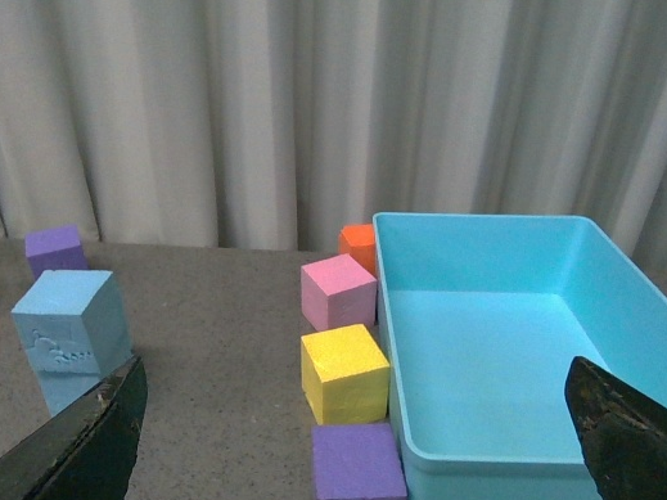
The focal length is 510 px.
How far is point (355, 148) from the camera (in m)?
0.659
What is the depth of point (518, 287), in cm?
61.1
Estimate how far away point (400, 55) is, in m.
0.624
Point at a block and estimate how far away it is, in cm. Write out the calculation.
Pixel: (359, 481)
Endpoints: (314, 489), (405, 485)
Span in pixels = √((405 − 314)² + (489 − 485)²) = 91 px
Real span ≈ 5.9 cm
Distance from the camera = focal length × real span / span in pixels = 510 × 5.9 / 91 = 33.1 cm
